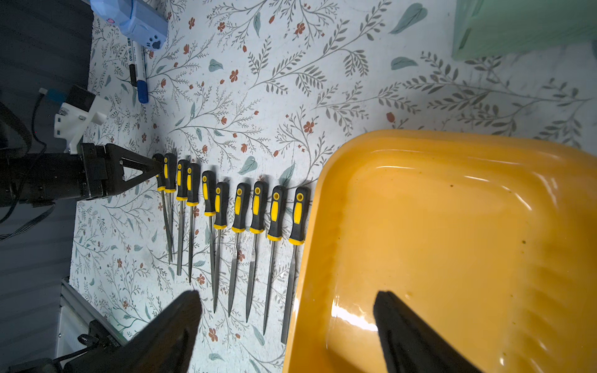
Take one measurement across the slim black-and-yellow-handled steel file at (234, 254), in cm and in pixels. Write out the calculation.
Physical size: about 16.9 cm
Edge pixels: (228, 311), (243, 182)
Size in the image = sqrt((243 - 228)^2 + (311 - 182)^2) = 130 px
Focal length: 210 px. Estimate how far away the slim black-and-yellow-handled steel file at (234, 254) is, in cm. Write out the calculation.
Distance from the camera = focal length * physical size / size in the image = 210 * 16.9 / 130 = 27.3 cm
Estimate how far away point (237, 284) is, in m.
0.287
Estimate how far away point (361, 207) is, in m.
0.211
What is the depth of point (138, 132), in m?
0.421
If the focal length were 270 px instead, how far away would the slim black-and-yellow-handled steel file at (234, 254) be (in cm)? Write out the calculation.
Distance from the camera = focal length * physical size / size in the image = 270 * 16.9 / 130 = 35.1 cm
